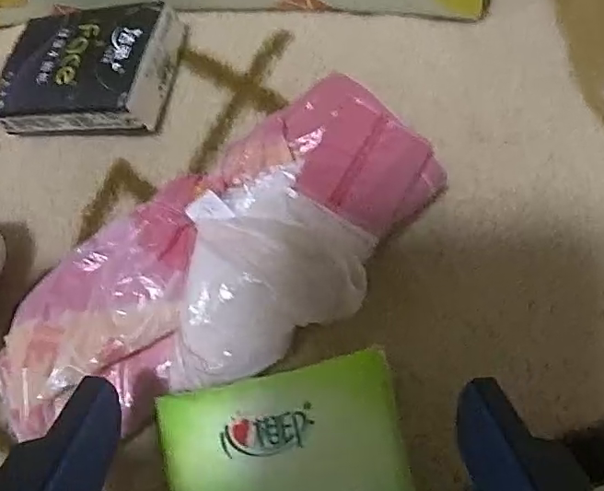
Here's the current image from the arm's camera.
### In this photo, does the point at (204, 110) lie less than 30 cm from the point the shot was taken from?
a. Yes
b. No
a. Yes

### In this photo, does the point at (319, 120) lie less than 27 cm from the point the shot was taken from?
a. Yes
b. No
a. Yes

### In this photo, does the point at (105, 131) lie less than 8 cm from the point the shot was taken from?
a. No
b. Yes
a. No

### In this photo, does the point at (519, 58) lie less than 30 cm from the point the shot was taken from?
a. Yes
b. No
a. Yes

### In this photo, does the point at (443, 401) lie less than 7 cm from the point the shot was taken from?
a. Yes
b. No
b. No

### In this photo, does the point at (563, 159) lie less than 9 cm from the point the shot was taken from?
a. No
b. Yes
a. No

